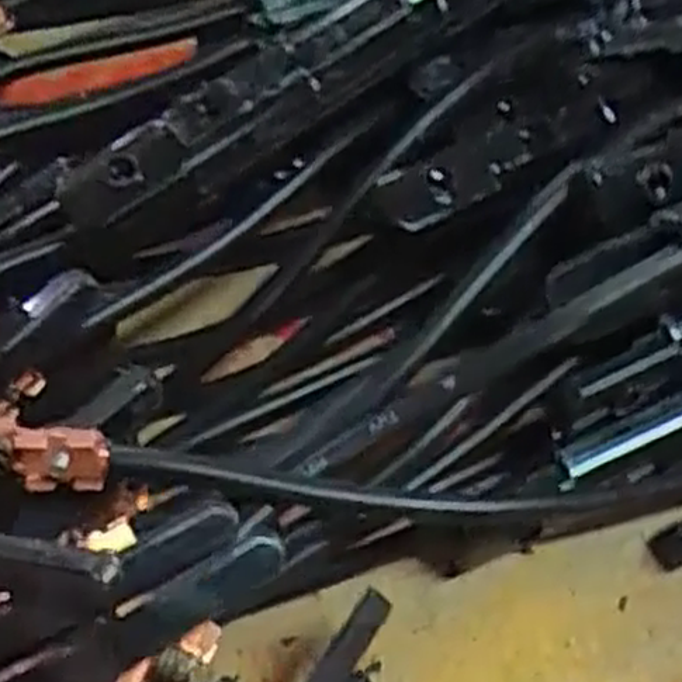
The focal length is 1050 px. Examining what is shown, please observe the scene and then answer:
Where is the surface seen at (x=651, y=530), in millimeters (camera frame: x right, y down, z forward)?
(109, 67, 361)

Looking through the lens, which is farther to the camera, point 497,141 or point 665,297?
point 497,141

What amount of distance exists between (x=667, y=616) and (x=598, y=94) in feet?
0.607

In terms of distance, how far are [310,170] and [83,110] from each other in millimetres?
98

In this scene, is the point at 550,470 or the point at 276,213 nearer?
the point at 550,470

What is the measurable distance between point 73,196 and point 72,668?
6.57 inches

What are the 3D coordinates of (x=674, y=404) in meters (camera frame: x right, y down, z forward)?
(0.110, 0.021, 0.341)

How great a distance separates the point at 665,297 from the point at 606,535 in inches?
3.53

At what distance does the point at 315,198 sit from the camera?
0.389 metres

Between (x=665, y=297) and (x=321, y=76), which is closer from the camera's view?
(x=665, y=297)

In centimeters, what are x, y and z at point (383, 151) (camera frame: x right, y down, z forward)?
(1.6, -6.9, 38.7)

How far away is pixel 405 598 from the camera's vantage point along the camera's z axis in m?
0.349

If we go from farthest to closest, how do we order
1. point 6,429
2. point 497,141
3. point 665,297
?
point 497,141 → point 665,297 → point 6,429

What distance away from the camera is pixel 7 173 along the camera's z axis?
1.396 ft

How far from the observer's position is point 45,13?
0.502 m

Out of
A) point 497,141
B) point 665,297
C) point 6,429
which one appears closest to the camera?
point 6,429

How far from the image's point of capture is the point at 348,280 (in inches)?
14.75

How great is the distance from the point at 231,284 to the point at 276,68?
0.347ft

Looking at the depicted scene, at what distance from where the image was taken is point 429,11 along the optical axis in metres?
0.371

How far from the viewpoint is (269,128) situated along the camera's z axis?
36.7 centimetres

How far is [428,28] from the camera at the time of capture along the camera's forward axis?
0.376 meters

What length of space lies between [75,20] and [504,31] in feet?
0.728

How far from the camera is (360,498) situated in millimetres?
305
